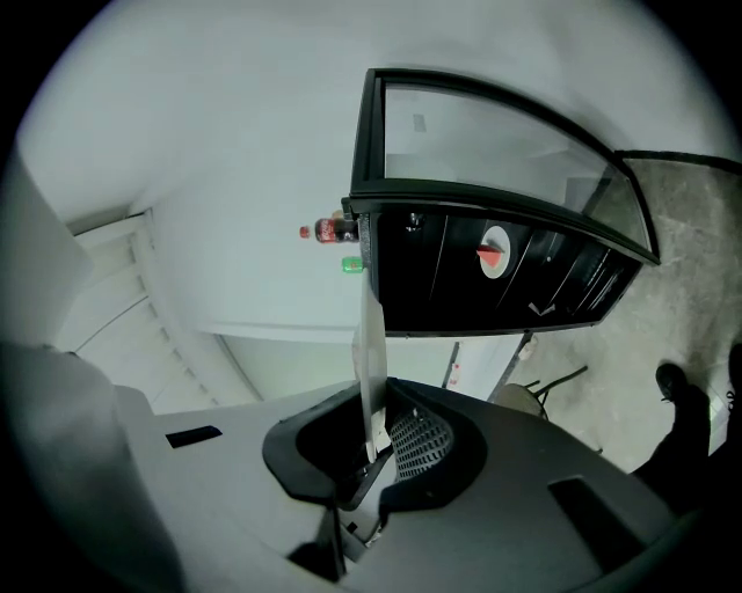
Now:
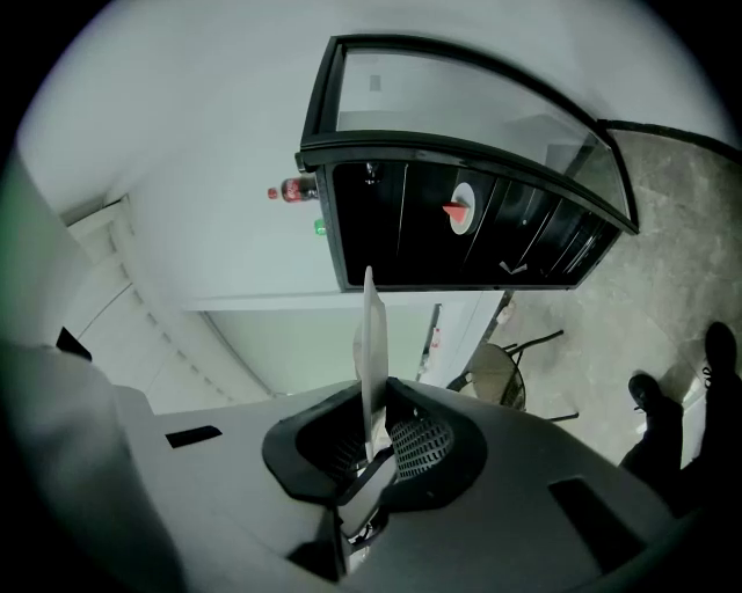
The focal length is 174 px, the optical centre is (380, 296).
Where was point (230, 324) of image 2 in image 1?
[244, 351]
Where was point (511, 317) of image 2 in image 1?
[534, 353]
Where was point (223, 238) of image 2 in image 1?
[246, 266]
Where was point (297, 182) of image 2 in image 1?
[332, 223]
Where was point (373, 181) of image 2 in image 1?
[415, 228]
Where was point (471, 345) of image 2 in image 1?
[492, 382]
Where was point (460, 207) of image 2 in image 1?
[494, 252]
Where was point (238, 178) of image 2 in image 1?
[265, 210]
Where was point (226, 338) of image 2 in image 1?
[239, 362]
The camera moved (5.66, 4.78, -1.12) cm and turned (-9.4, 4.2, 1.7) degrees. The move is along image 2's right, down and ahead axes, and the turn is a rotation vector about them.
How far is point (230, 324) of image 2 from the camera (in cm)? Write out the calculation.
In image 1: (244, 351)
Lens distortion: too large to triangulate
Depth by eye ~ 127.1 cm
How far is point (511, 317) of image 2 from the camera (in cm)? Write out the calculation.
In image 1: (534, 353)
Lens distortion: too large to triangulate
Depth by eye ~ 104.7 cm
